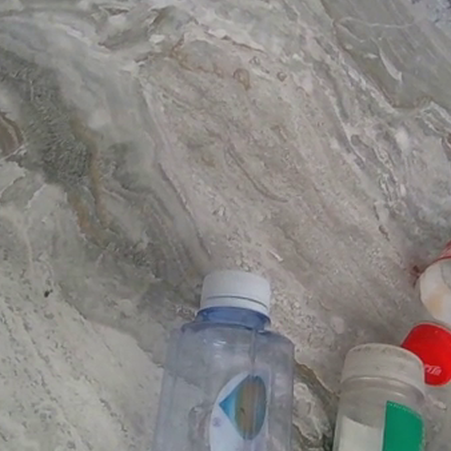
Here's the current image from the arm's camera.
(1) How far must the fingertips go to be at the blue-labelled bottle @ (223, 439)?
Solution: around 14.1 cm
